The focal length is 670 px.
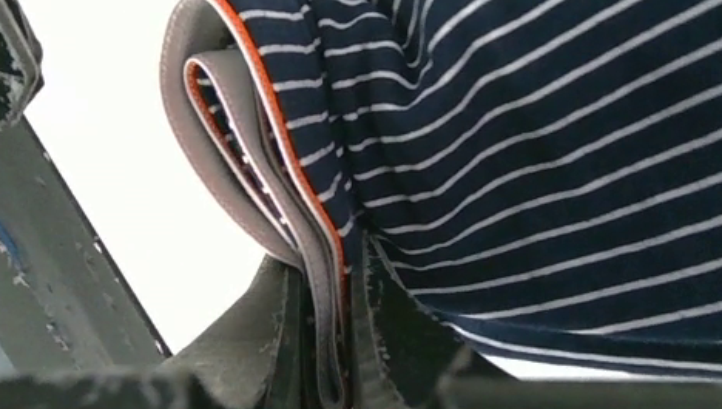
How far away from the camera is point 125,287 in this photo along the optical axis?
0.816ft

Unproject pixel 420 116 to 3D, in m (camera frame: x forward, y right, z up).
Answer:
(0.132, 0.011, 0.018)

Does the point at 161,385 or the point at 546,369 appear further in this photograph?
the point at 546,369

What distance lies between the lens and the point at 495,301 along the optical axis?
0.14 meters

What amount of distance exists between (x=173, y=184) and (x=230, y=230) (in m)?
0.03

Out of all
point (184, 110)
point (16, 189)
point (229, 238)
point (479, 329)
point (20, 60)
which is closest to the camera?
point (20, 60)

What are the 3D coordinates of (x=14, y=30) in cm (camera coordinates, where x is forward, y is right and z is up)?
(9.9, -5.4, 2.7)

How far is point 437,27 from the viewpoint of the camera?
12.7 cm

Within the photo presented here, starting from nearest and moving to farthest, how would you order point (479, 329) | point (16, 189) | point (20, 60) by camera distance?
point (20, 60) → point (479, 329) → point (16, 189)

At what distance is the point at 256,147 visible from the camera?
0.373ft

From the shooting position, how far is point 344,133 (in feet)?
0.43

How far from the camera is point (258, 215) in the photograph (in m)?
0.12

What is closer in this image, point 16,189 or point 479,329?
point 479,329

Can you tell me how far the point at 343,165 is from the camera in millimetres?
129

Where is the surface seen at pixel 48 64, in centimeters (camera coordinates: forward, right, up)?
(21.7, -10.7, 4.8)

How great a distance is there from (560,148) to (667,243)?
26 mm

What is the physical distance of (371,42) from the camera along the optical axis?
131 mm

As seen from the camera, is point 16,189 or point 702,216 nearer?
point 702,216

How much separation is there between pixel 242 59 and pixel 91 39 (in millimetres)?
110

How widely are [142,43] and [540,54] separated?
12.0cm

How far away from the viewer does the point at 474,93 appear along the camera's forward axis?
128mm

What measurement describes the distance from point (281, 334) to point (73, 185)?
0.18 m

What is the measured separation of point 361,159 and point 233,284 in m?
0.09
